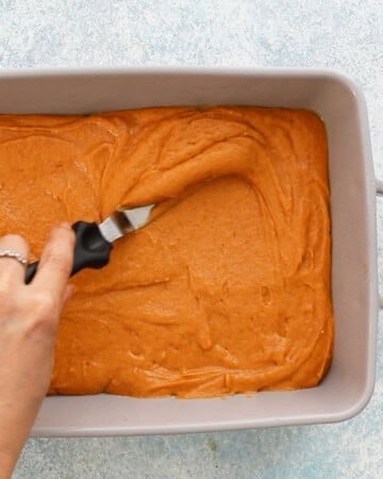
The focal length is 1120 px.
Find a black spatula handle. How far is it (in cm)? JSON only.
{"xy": [83, 250], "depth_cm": 71.3}
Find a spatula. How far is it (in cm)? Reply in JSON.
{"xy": [100, 238], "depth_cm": 72.4}
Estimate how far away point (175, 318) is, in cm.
74.9
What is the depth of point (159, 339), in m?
0.75
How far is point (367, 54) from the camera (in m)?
0.81
